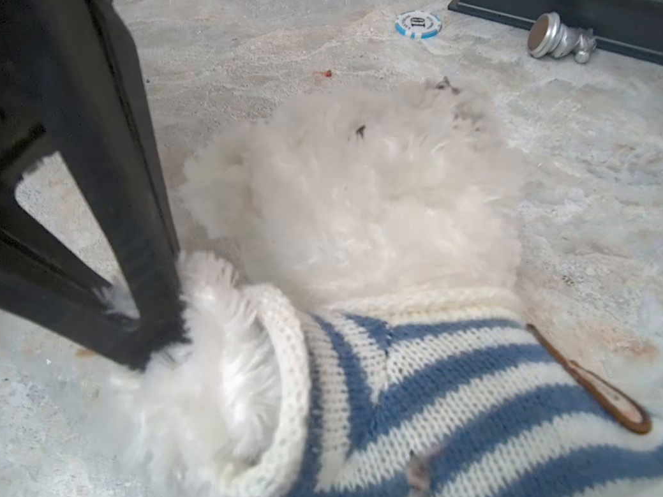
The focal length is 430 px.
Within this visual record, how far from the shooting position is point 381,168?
0.497ft

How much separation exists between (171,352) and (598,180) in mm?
290

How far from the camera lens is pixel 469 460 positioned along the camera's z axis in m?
0.095

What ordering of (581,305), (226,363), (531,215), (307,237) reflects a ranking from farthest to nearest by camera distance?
(531,215) → (581,305) → (307,237) → (226,363)

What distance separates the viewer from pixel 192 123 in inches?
12.66

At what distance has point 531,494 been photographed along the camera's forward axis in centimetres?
9.0

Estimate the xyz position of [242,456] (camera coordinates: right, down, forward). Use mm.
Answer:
(-20, 42, 90)

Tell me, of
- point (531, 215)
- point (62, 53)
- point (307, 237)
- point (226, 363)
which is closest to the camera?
point (62, 53)

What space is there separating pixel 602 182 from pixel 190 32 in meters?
0.351

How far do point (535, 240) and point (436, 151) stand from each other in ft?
0.470

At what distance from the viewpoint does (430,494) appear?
92mm

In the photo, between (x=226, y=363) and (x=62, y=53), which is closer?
(x=62, y=53)

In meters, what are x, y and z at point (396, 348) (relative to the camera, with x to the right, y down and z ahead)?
(0.017, 0.025, 0.114)

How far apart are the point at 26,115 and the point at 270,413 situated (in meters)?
0.075

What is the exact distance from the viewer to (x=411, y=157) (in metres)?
0.149

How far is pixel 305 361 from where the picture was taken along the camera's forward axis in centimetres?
9.6

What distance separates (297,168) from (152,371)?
0.088 meters

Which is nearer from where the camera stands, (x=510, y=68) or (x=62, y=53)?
(x=62, y=53)

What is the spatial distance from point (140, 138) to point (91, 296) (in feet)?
0.122

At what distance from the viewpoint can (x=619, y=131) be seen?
12.71 inches

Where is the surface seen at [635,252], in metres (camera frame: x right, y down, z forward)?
(0.172, 0.004, 0.258)

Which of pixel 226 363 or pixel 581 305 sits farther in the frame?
pixel 581 305

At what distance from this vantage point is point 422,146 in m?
0.150
